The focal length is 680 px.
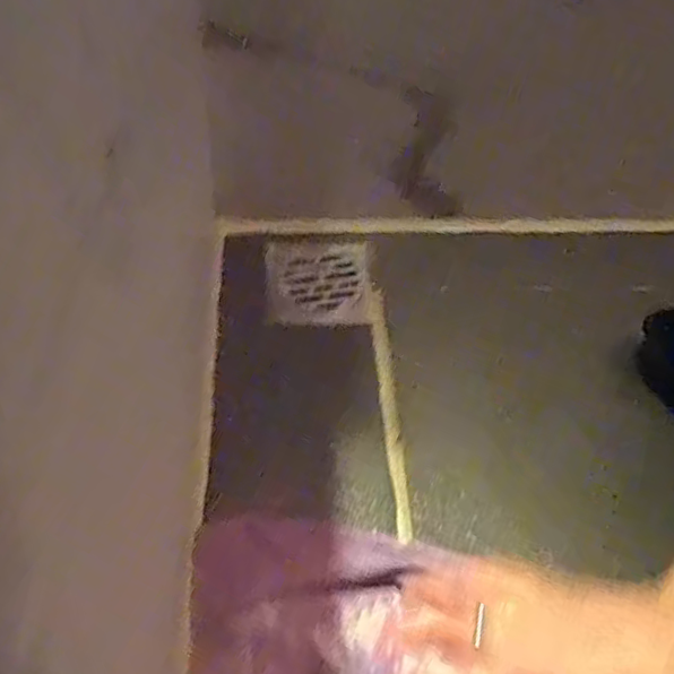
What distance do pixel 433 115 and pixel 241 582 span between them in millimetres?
455

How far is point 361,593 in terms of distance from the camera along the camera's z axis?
485 millimetres

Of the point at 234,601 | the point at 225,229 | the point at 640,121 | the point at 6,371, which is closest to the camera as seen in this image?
the point at 234,601

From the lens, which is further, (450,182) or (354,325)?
(450,182)

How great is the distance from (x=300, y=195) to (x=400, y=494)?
1.105 feet

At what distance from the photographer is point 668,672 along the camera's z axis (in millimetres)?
333

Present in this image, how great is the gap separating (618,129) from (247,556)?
0.51 metres

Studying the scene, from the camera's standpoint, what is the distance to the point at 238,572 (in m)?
0.49

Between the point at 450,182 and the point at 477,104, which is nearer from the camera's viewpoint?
the point at 477,104

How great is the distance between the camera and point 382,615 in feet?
1.57

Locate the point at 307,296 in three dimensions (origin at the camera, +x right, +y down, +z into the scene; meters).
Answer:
(-0.029, -0.039, 0.665)

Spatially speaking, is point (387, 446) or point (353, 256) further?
point (353, 256)

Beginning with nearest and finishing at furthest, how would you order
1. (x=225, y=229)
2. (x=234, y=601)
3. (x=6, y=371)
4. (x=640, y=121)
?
1. (x=234, y=601)
2. (x=6, y=371)
3. (x=640, y=121)
4. (x=225, y=229)

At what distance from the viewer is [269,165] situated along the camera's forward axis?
0.68 meters

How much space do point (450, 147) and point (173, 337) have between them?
334 millimetres

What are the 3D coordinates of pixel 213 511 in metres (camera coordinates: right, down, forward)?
(-0.094, 0.132, 0.513)

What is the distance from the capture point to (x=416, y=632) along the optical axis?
0.47m

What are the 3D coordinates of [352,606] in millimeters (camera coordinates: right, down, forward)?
(11, 191, 481)

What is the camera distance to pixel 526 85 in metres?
0.61

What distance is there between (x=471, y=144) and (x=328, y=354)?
25.9cm

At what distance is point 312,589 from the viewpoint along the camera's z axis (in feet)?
1.59

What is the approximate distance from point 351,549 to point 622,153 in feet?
1.50

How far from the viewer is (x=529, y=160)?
692mm
